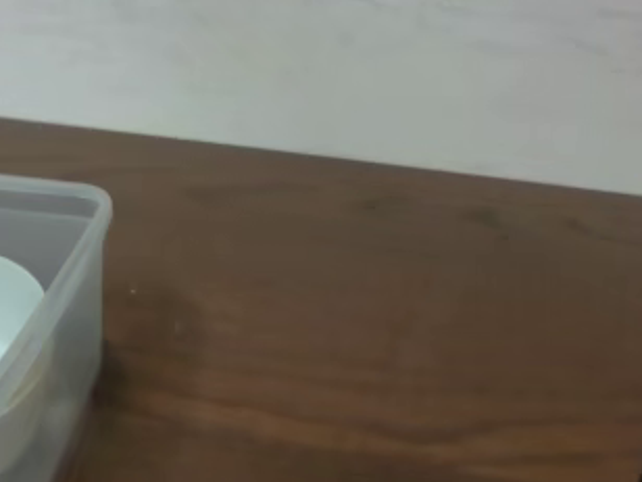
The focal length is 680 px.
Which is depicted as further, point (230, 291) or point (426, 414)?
point (230, 291)

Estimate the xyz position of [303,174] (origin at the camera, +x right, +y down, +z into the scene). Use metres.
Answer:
(-0.015, -0.057, 0.578)

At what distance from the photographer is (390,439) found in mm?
333

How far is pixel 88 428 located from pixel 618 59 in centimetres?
47.1

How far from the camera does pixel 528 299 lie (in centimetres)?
44.8

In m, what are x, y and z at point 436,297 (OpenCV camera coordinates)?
(0.075, 0.036, 0.441)

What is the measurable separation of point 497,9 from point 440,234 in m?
0.18

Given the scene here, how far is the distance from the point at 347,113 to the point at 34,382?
1.284 feet

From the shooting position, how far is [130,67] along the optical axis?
1.893 ft

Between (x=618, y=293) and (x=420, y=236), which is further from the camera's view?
(x=420, y=236)

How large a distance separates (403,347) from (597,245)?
0.22 meters

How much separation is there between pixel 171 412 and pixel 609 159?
0.43 m

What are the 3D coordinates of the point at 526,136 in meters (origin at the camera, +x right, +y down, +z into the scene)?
(0.173, -0.088, 0.578)

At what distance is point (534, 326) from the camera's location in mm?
424

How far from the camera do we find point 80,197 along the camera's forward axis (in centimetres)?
30.8

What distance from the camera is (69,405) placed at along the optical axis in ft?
1.01

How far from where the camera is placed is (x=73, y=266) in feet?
0.87

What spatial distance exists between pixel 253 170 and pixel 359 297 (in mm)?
193

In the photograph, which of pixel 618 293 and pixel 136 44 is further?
pixel 136 44

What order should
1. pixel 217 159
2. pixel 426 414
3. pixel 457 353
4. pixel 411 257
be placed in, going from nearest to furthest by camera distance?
pixel 426 414 < pixel 457 353 < pixel 411 257 < pixel 217 159

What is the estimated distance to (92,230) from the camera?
28.2 centimetres

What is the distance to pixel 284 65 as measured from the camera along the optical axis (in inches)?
22.16

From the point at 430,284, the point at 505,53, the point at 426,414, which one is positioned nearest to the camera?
the point at 426,414
